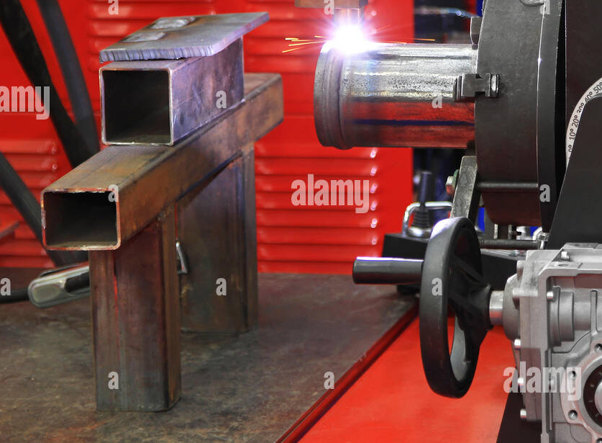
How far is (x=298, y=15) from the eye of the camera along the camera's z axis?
2159 millimetres

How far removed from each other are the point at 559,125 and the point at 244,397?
1.69ft

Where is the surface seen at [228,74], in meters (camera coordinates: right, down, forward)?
(-0.09, -0.18, 1.53)

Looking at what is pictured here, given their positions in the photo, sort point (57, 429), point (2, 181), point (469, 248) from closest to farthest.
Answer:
point (469, 248) < point (57, 429) < point (2, 181)

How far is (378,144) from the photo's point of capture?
1334 mm

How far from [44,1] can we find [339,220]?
63 centimetres

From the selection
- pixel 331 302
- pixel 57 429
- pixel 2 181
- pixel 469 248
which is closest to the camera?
pixel 469 248

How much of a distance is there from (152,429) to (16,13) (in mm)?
959

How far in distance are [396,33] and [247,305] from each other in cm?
67

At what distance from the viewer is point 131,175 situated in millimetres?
1295

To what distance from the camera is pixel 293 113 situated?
2.19 m

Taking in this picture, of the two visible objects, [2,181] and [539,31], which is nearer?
[539,31]

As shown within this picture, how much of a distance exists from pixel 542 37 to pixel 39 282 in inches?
28.0

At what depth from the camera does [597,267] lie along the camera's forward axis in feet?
3.19

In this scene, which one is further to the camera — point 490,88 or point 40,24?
point 40,24

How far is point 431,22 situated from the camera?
8.36 ft

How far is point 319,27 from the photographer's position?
2170mm

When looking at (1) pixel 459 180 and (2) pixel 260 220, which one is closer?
(1) pixel 459 180

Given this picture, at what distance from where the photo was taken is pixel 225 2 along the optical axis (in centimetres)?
216

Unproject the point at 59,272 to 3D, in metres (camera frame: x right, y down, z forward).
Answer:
(-0.30, 0.06, 1.54)

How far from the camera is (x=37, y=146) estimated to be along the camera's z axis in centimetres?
227

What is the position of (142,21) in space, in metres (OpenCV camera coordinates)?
(-0.28, -0.35, 2.20)

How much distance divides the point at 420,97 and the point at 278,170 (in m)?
0.93
